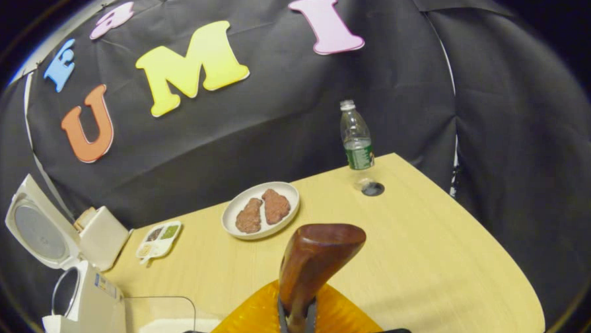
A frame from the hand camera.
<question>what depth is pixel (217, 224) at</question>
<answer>Around 0.510 m</answer>
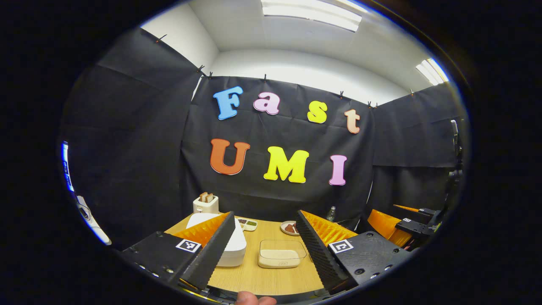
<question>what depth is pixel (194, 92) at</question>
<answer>Around 0.953 m</answer>
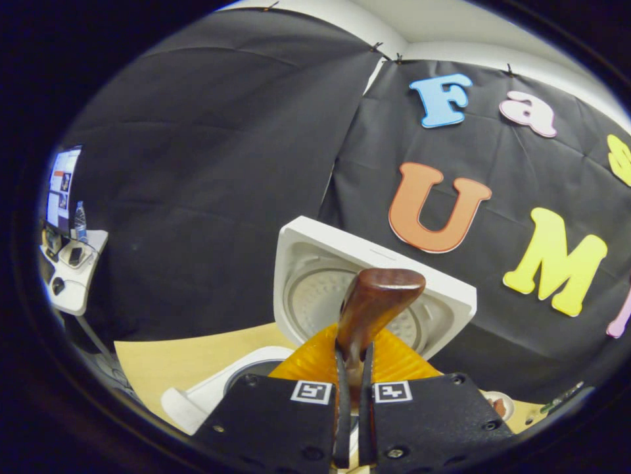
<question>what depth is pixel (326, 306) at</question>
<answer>Around 0.203 m</answer>
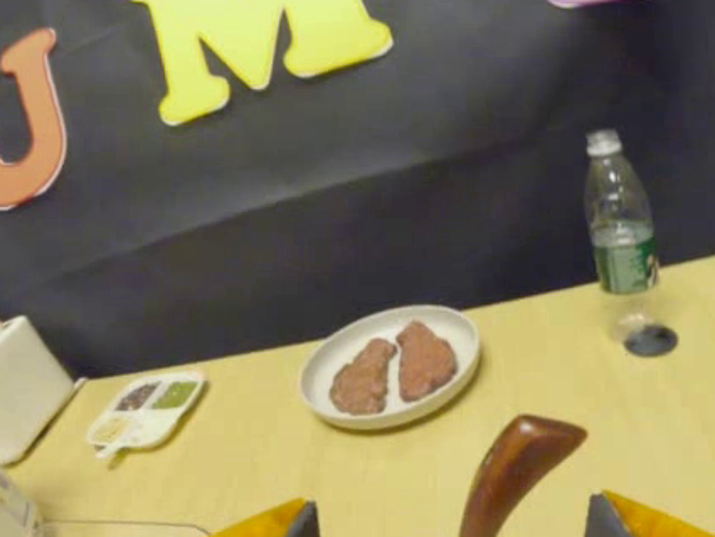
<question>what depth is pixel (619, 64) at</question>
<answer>Around 0.608 m</answer>
